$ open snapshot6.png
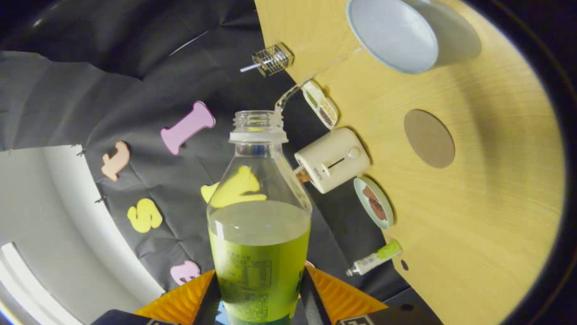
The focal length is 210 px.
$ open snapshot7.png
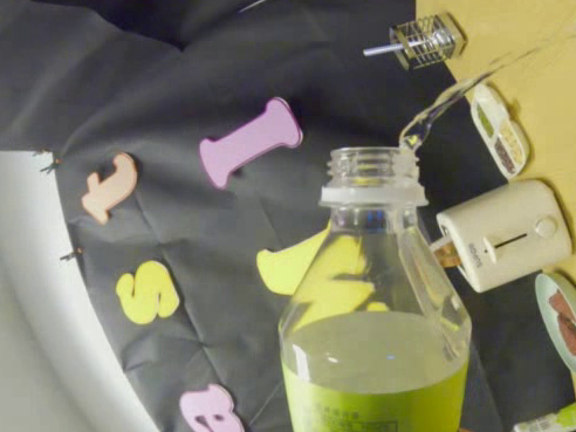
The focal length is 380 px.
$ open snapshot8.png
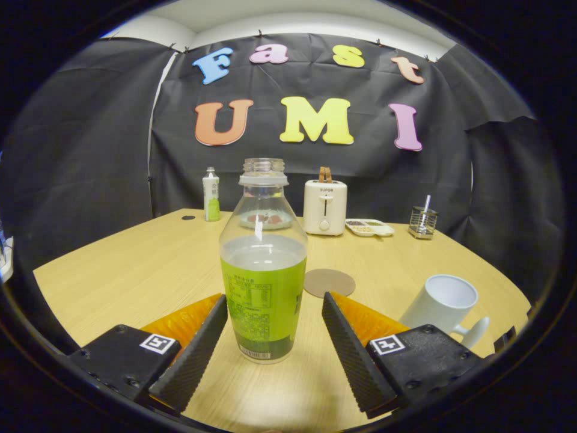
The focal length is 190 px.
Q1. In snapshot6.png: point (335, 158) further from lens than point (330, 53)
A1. yes

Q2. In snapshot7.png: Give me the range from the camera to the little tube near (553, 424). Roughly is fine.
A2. approx. 46 centimetres

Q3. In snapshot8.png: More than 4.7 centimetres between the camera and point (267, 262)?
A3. yes

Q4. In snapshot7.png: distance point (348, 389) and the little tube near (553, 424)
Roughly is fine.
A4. approx. 71 centimetres

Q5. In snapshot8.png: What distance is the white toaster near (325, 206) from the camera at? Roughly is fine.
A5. approx. 53 centimetres

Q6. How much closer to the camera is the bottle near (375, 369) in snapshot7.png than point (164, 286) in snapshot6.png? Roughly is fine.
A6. 76 centimetres

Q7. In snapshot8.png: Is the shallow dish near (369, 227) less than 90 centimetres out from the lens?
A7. yes

